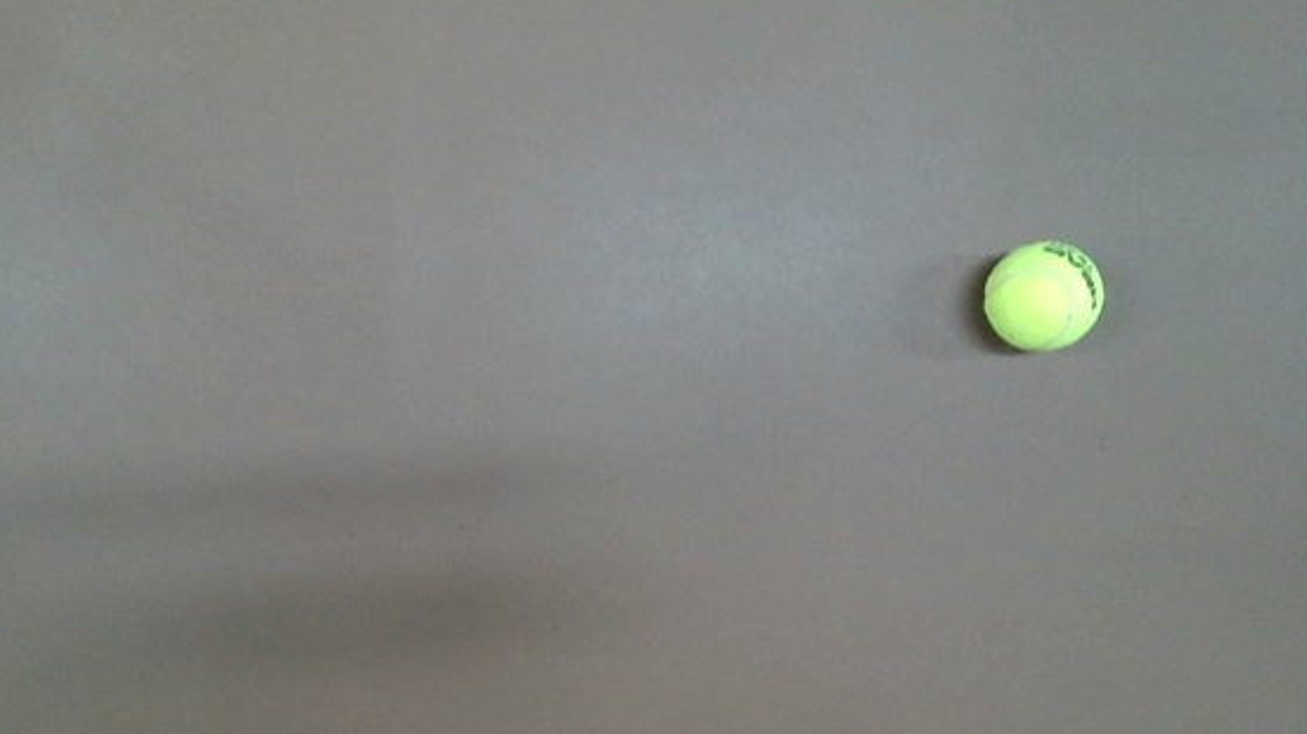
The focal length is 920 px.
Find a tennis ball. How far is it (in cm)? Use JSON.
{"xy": [1042, 306], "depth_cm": 55.0}
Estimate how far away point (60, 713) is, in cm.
63.6
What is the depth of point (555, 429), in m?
0.613
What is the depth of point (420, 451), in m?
0.614
